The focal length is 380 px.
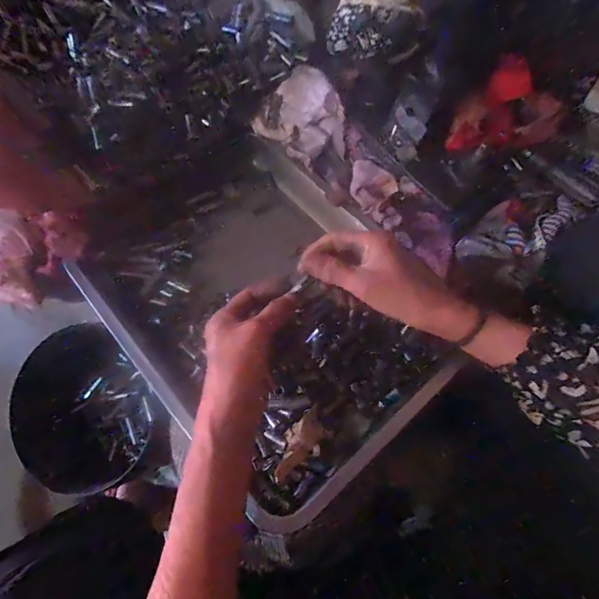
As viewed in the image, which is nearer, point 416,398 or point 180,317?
point 416,398

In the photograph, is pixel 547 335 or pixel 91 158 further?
pixel 91 158

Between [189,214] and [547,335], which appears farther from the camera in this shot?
[189,214]

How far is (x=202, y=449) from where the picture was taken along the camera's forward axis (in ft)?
0.82

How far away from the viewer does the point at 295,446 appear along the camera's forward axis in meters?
0.33

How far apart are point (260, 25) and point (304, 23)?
2.10 inches

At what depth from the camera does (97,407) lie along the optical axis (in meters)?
0.60

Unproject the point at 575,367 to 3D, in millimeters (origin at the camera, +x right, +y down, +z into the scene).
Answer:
(212, 52, 293)

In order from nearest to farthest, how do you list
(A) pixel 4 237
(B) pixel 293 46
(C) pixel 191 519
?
(C) pixel 191 519, (A) pixel 4 237, (B) pixel 293 46

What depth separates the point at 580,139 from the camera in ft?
1.32

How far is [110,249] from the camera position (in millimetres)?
409

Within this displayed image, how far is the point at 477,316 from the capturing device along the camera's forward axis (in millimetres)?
305

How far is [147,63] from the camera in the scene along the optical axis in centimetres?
38.8

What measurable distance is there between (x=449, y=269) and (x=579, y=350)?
0.13 meters

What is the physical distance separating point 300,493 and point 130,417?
0.35 metres

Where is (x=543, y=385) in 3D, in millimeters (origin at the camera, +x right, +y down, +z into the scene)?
(199, 70, 311)

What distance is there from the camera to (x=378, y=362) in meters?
0.38

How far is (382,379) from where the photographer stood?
37.2cm

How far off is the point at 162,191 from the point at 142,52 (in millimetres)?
136

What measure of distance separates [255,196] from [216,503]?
340 millimetres

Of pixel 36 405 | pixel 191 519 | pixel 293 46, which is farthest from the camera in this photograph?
pixel 36 405

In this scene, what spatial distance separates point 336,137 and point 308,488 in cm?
37.1

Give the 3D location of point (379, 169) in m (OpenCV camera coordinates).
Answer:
(0.086, -0.141, 0.413)
